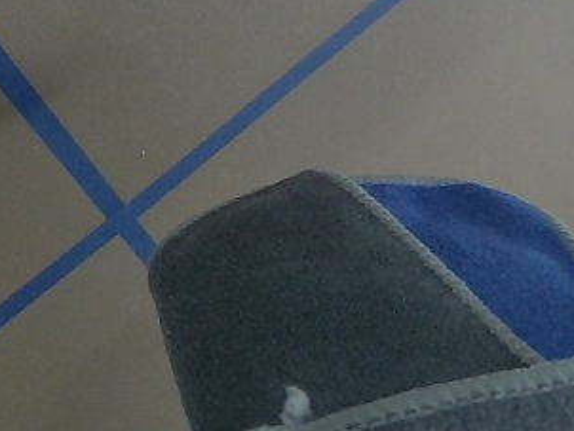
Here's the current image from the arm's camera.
In this image, the depth of the surface at (6, 283) is roughly 38.6 centimeters.
From the viewpoint of this photo, the surface at (284, 162) is 44.1 centimeters away.
From where the picture was taken, the surface at (16, 374) is about 41.0 centimeters away.
From the lens, the surface at (187, 114) is about 39.6 centimeters away.
Along the camera's viewing axis, the surface at (35, 71) is 34.9 centimeters out.
From the viewpoint of this photo, the surface at (23, 181) is 36.7 centimeters away.
